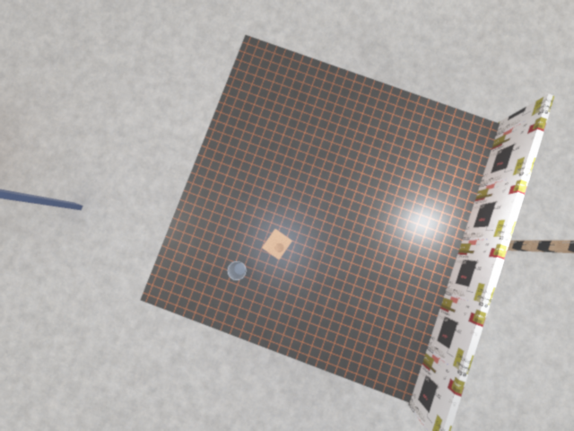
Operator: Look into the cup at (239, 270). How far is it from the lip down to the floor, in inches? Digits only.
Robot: 2.9
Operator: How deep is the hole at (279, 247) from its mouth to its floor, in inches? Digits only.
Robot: 0.4
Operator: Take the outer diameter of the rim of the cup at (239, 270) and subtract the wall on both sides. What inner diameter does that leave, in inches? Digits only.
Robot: 2.4
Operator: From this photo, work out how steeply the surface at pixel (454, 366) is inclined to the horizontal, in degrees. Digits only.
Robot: 90
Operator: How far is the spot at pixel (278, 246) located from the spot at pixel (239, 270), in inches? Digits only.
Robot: 6.6
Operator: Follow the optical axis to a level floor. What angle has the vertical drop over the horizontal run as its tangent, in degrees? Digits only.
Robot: 85
